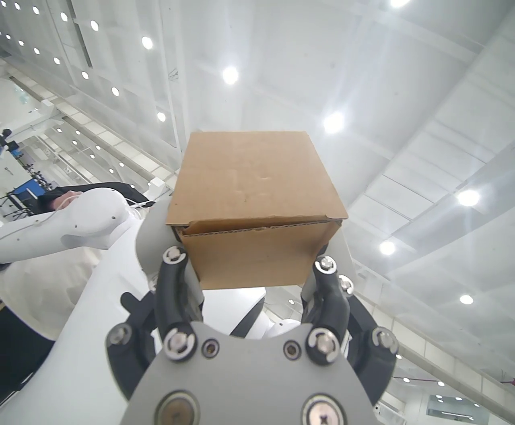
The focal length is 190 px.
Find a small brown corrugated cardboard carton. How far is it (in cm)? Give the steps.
Pixel: (256, 205)
Opposite edges: (168, 211), (344, 207)
Span in the image = sqrt((344 - 168)**2 + (211 - 207)**2) = 176 px
True span ~ 7.9 cm
Depth = focal length * true span / span in the image = 190 * 7.9 / 176 = 8.5 cm
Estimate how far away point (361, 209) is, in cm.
350.2
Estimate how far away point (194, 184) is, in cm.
9.7
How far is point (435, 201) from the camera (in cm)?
268.2
